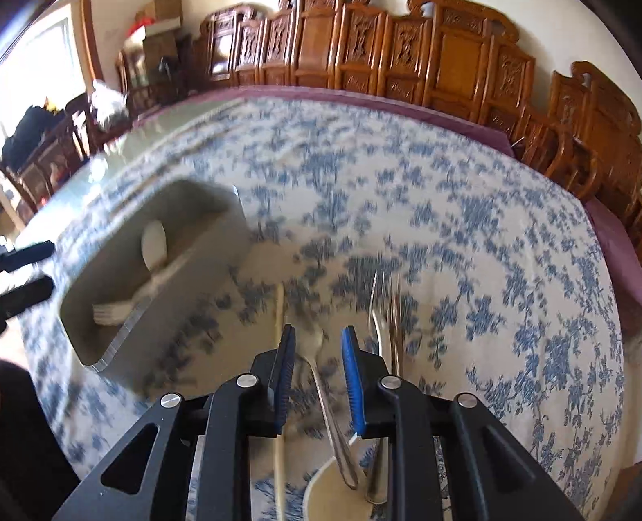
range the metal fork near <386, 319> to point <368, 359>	10.9 cm
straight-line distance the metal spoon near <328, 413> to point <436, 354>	9.7 cm
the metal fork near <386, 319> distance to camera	19.8 cm
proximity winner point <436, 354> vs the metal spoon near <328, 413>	The metal spoon near <328, 413>
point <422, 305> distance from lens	20.7 cm
